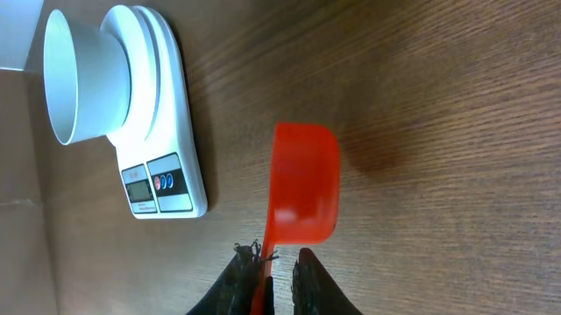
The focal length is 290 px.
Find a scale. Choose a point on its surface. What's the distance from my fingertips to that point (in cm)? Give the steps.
Where the fingertips would meet: pixel (277, 261), depth ≈ 9.5 cm
Scale: pixel (149, 135), depth ≈ 28.3 cm
Ahead = object depth − fingertip depth = 28.3 − 9.5 = 18.8 cm
Right of the fingertips ≈ -12.8 cm
Down from the fingertips ≈ -5.7 cm
Total distance = √(ahead² + right² + down²) = √(18.8² + (-12.8)² + (-5.7)²) = 23.4 cm
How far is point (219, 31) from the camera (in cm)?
23.6
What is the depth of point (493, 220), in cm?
12.3
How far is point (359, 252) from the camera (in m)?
0.167
